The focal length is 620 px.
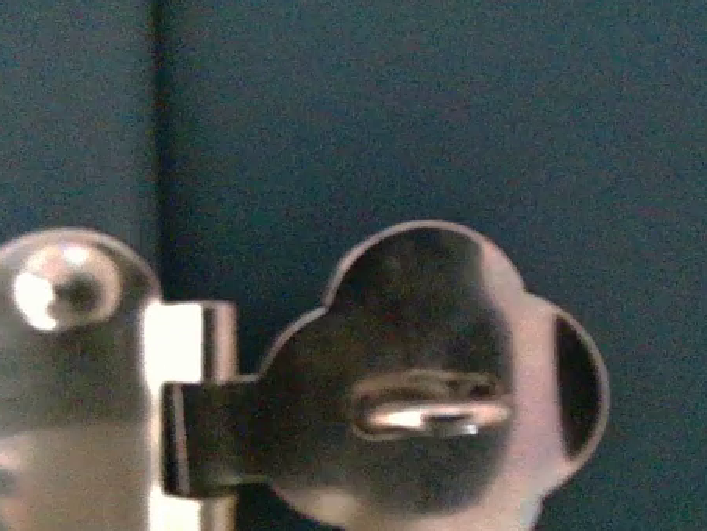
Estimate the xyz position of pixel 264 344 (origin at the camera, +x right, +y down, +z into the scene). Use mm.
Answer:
(-14, 13, 99)

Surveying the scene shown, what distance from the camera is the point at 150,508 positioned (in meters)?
0.08

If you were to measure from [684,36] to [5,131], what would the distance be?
0.12 meters

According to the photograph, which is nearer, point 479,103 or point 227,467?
point 227,467

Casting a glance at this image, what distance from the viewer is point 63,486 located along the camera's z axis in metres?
0.08

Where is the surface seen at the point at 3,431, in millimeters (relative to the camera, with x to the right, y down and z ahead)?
(-43, 21, 76)

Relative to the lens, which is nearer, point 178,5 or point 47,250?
point 47,250

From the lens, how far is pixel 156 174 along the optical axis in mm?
101

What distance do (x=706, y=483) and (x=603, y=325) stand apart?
0.03 metres

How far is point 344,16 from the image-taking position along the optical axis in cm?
10.6

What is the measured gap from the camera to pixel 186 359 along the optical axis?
83mm

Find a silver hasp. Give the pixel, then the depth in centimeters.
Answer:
[442, 525], 8.6 centimeters

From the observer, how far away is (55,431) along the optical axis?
78 millimetres

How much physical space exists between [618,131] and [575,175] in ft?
0.04

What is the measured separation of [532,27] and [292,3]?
42mm

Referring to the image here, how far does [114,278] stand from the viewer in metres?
0.08

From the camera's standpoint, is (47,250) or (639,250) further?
(639,250)

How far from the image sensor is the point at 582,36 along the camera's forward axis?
0.11m
